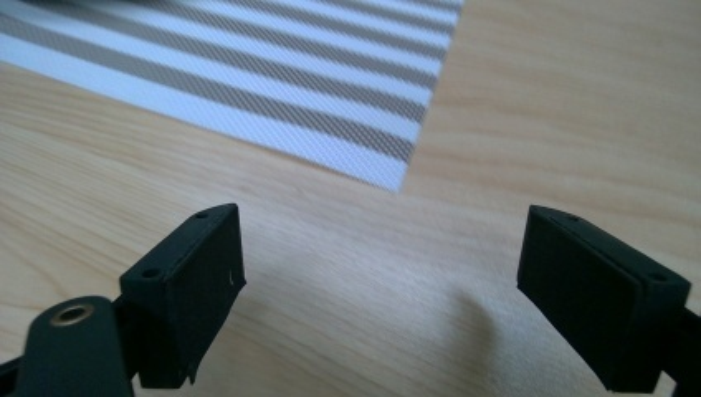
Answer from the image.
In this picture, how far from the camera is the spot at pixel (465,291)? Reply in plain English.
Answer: About 115 millimetres.
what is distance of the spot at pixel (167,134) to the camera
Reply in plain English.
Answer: 140 millimetres from the camera.
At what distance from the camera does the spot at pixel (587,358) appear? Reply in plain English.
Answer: Roughly 72 millimetres.
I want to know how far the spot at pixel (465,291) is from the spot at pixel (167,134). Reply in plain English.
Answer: Roughly 124 millimetres.
